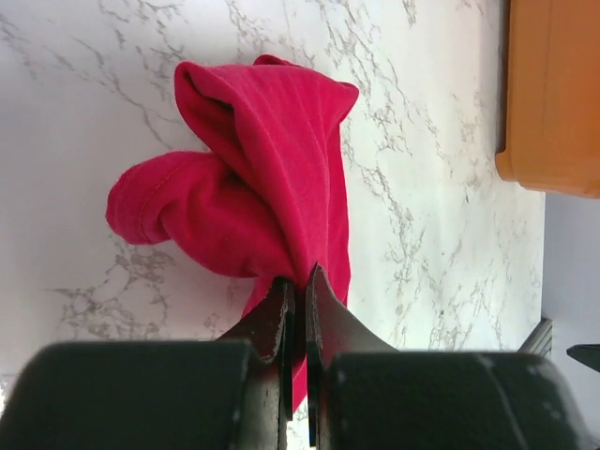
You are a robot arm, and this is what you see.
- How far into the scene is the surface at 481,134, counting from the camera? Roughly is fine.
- It's roughly 47 cm from the lens.
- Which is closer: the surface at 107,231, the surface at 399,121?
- Going with the surface at 107,231.
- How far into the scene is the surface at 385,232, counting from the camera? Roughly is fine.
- It's roughly 37 cm from the lens.
